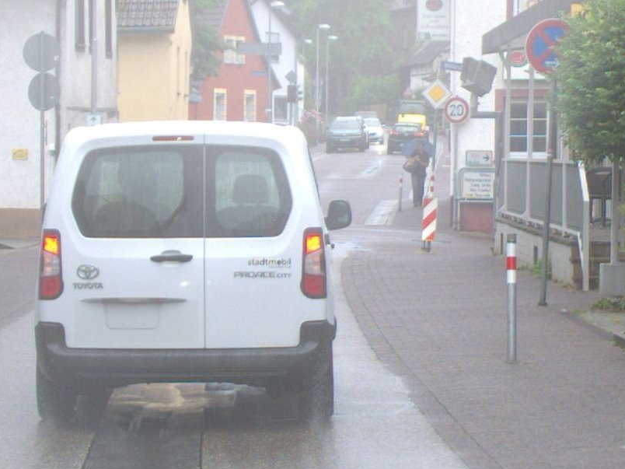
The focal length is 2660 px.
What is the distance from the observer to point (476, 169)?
5874cm

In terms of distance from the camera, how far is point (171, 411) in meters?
15.0

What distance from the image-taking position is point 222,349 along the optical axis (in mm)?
15064

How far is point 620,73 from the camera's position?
2569 centimetres

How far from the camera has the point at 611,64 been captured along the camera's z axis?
85.2ft

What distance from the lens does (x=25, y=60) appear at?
5100 centimetres

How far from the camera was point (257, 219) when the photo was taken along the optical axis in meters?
15.1

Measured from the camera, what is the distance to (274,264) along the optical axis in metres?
15.0

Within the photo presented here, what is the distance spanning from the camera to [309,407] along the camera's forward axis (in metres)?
15.4
